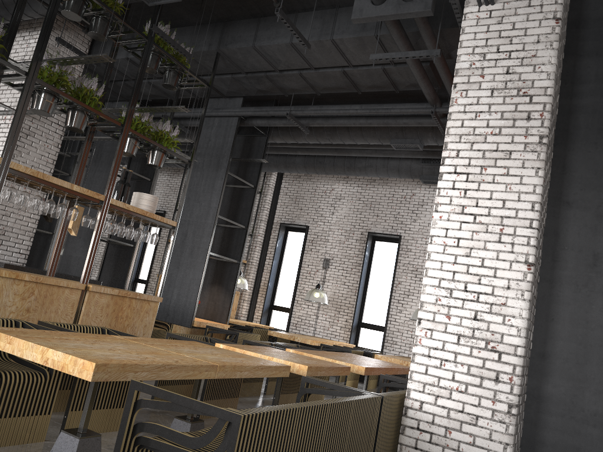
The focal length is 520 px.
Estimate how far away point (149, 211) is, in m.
6.741
